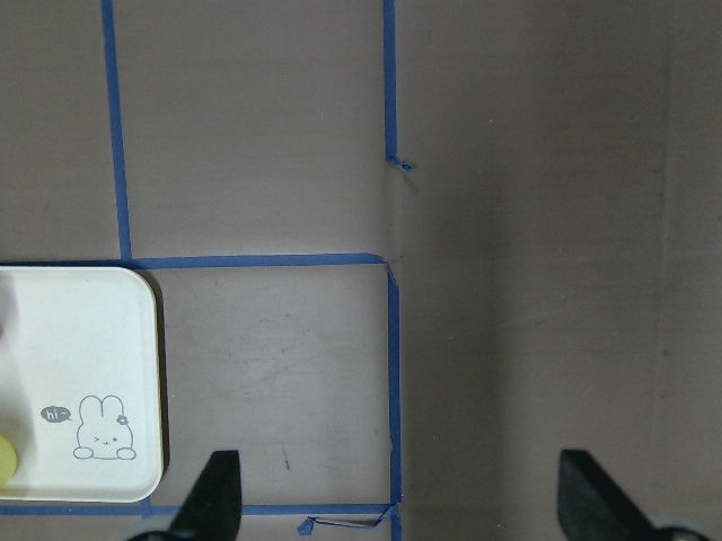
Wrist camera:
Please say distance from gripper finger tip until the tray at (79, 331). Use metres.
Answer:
0.419 m
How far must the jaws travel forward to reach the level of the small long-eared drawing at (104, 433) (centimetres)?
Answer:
31.5 cm
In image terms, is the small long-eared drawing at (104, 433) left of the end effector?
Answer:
yes
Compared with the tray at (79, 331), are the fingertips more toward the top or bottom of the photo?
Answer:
bottom
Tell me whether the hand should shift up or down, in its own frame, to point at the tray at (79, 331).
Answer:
down
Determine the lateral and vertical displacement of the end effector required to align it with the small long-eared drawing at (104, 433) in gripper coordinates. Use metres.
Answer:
0.258 m to the left; 0.130 m down
